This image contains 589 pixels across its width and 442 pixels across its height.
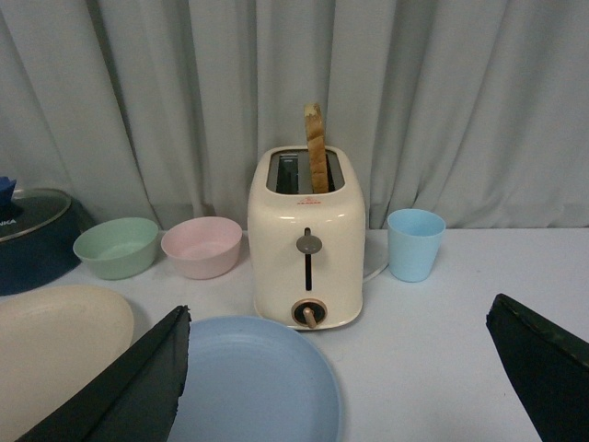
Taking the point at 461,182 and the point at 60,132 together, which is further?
the point at 461,182

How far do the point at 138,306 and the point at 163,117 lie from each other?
10.16 inches

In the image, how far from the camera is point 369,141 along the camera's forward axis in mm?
502

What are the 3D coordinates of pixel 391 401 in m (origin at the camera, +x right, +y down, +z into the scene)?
(0.094, 0.172, 0.356)

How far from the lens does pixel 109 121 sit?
19.64 inches

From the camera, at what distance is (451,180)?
1.827ft

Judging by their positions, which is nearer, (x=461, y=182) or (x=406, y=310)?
(x=406, y=310)

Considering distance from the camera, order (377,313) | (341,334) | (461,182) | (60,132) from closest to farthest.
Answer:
(341,334) → (377,313) → (60,132) → (461,182)

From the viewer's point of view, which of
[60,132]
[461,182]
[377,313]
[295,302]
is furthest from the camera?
[461,182]

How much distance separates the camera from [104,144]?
0.519 meters

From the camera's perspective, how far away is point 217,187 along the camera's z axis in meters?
0.558

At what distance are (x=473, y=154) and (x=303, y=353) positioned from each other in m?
0.378

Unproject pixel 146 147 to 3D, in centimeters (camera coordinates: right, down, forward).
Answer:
(-21.6, -11.4, 53.3)

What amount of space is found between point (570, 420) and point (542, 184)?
603mm

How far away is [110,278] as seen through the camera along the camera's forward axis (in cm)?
51.5

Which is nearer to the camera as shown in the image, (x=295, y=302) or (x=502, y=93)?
(x=295, y=302)

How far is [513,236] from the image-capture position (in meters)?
0.604

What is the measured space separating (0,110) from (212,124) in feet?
0.973

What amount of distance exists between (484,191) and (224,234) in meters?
0.414

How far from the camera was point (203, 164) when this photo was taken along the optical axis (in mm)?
543

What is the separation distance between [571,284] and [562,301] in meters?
0.048

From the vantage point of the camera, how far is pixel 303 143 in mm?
521

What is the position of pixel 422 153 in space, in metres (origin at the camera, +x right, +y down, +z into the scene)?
(0.183, -0.104, 0.524)
